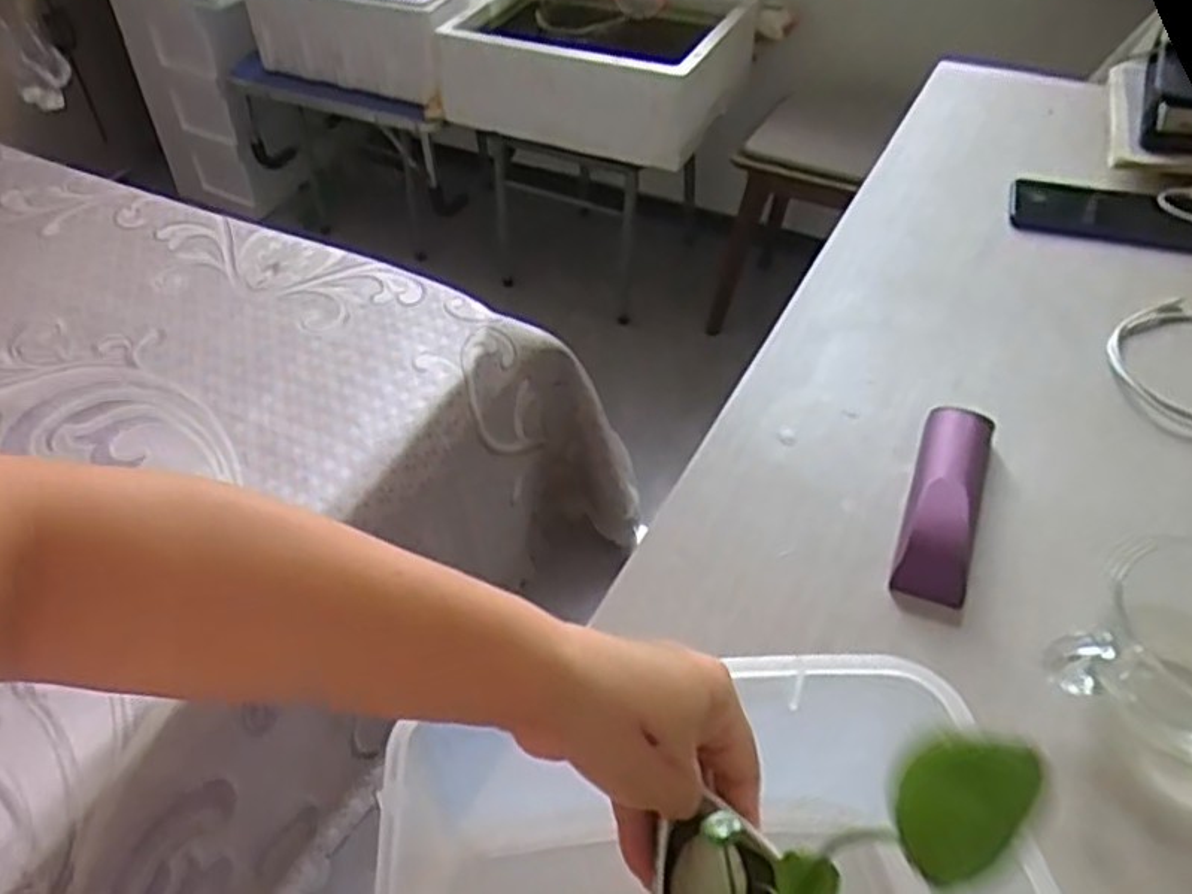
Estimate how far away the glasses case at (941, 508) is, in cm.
59.4
